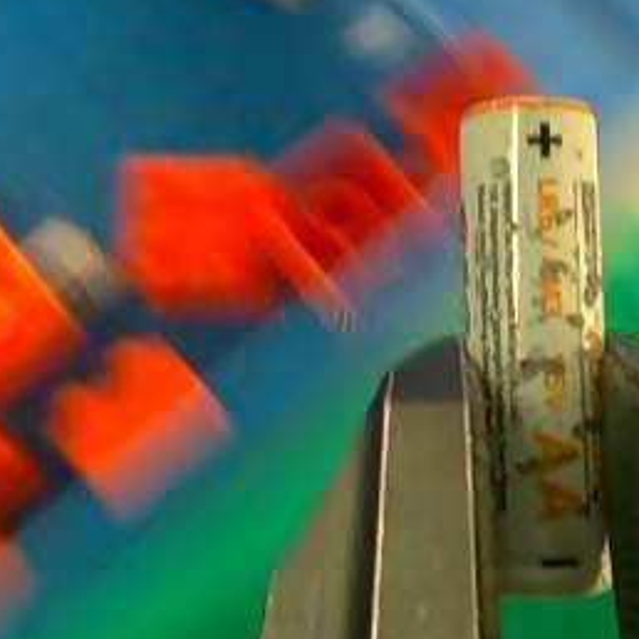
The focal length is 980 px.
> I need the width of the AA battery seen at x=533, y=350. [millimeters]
13 mm wide.
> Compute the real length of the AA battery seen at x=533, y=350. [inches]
1.9 in or so.
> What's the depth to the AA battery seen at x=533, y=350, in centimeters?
I'd say 9.2 cm.
